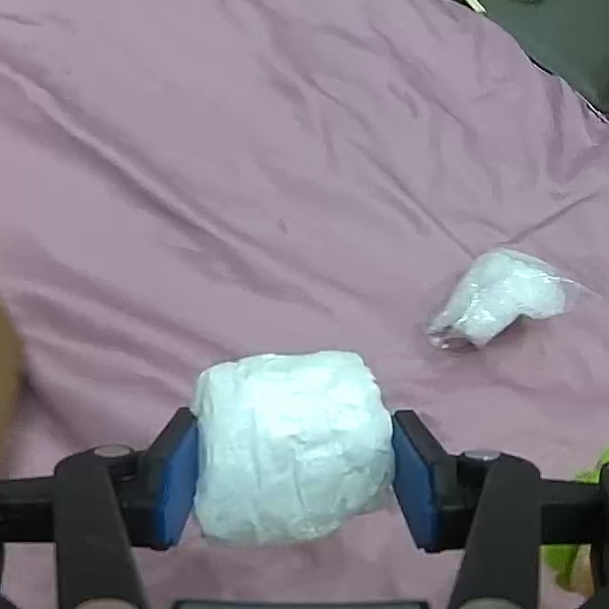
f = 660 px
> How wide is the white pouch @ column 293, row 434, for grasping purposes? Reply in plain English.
About 0.04 meters.
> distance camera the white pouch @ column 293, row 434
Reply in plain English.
Somewhere near 0.13 meters.
